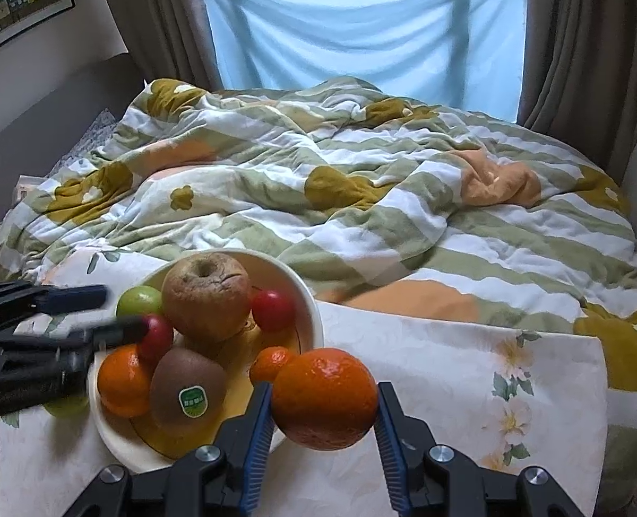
Tell me the distance between the mandarin @ [325, 399] and the white bowl @ [308, 298]. Use inches.
5.7

Which is the far one, the mandarin @ [325, 399] or the white bowl @ [308, 298]?
white bowl

Camera distance of point [287, 82]? Use inches.
53.4

The flowered cloth @ [454, 372] to point [569, 361], how far? Use inches.
4.1

Straight-line distance, point [440, 464] to point [346, 37]? Use inches.
56.6

What is the depth value of the flowered cloth @ [454, 372]? Use inches.
8.6

